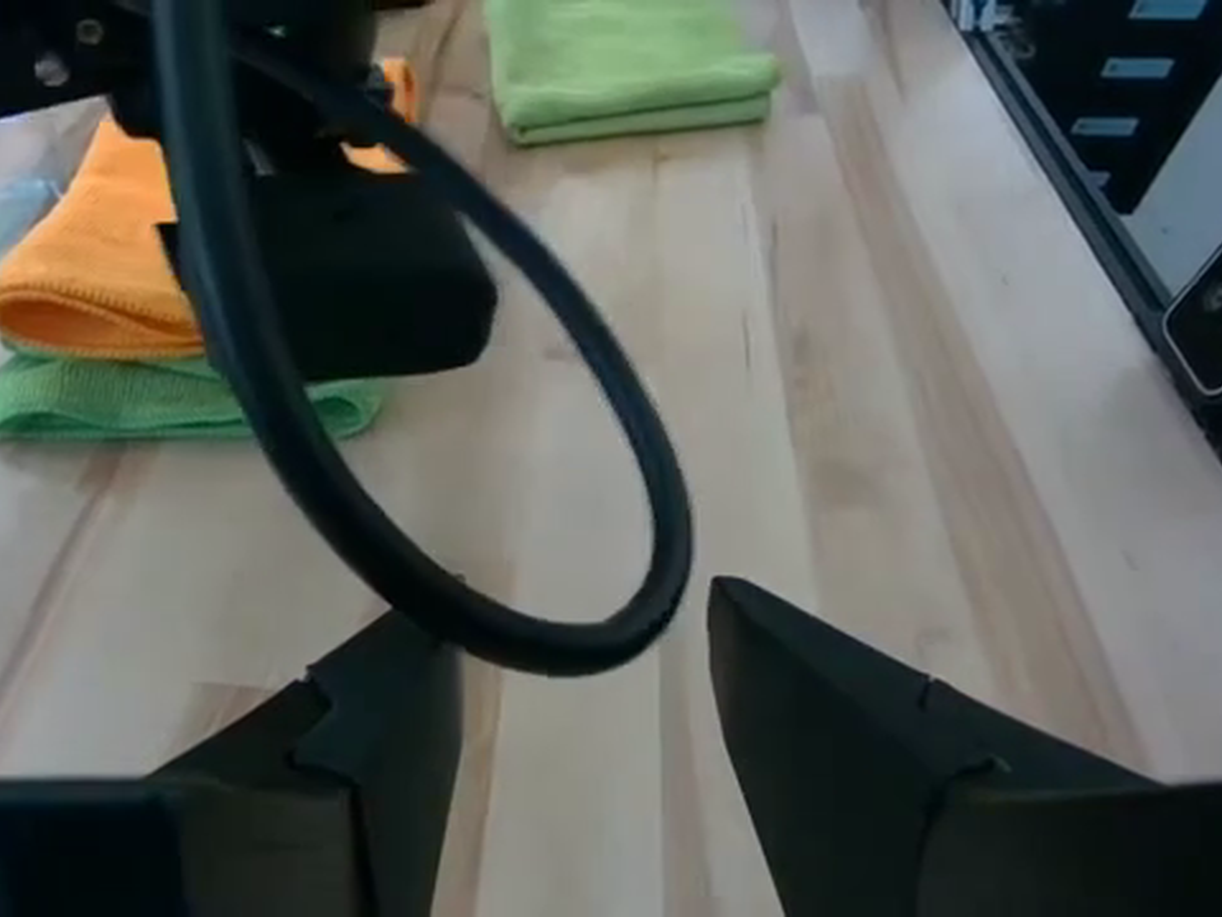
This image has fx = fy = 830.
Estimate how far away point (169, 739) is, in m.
0.22
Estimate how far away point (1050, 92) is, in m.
0.60
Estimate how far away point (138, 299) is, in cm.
28.4
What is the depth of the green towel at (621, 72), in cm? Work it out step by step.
True size: about 14.5 cm
Opposite edges: (492, 72), (777, 72)
Size in pixels = 777 - 492 = 285 px
Distance = focal length * true size / size in pixels = 830 * 14.5 / 285 = 42.2 cm
